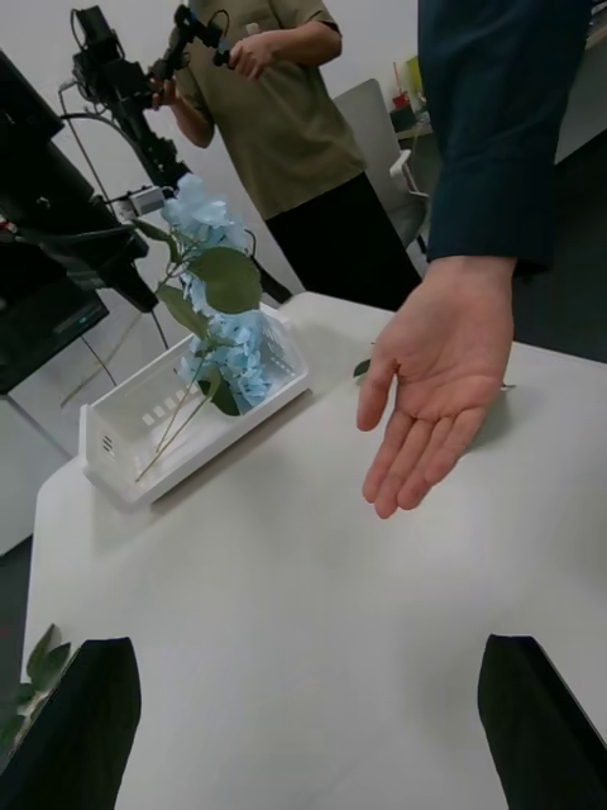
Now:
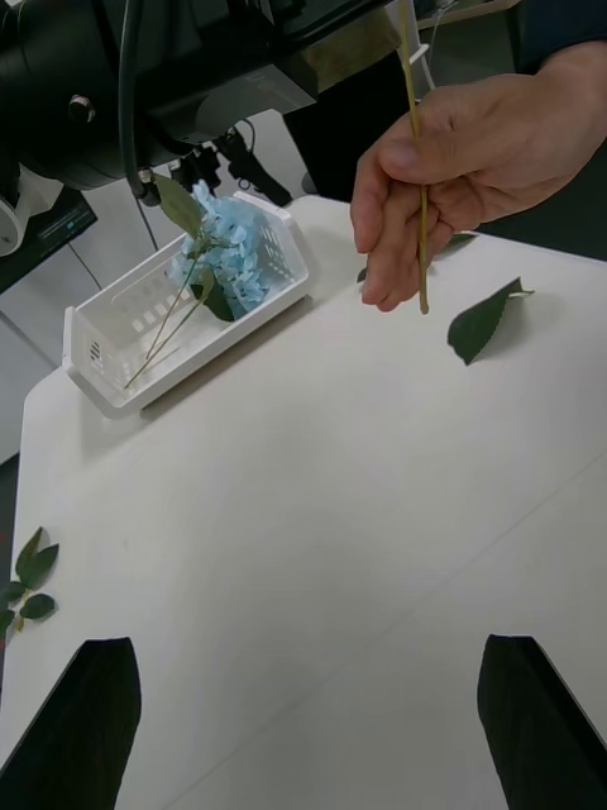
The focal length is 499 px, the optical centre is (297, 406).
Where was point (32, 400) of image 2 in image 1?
[45, 493]
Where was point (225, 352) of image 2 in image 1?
[232, 445]
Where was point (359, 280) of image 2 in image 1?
[356, 374]
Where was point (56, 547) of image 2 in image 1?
[67, 646]
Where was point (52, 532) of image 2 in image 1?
[64, 629]
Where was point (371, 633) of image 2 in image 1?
[378, 731]
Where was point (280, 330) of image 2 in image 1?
[283, 424]
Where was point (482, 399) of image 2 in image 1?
[473, 490]
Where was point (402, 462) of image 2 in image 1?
[401, 554]
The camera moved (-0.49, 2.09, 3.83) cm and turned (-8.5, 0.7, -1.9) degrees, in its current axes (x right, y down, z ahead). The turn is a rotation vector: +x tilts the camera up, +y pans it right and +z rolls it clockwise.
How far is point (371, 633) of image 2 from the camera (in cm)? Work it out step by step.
Same point in image 1: (378, 731)
Lens distortion: small
With the camera's turn undone = (378, 731) rotated by (8.5, -0.7, 1.9) degrees = (357, 636)
Parallax in x = 357 - 371 = -14 px
Pixels from centre = 357 - 297 = 60 px
Depth = (focal length * move right - pixels from centre * move ahead) / parallax = (499 * (-0.49) - 60 * 3.83) / (-14) = (-244.51 - 229.8) / (-14) = -474.31 / (-14) = 33.9 cm
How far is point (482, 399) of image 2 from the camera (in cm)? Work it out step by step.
Same point in image 1: (473, 490)
Lens distortion: small
With the camera's turn undone = (473, 490) rotated by (8.5, -0.7, 1.9) degrees = (462, 421)
Parallax in y = 421 - 399 = 22 px
Pixels from centre = 421 - 406 = 15 px
Depth = (focal length * move down - pixels from centre * move ahead) / parallax = (499 * 2.09 - 15 * 3.83) / 22 = (1042.91 - 57.45) / 22 = 985.46 / 22 = 44.8 cm
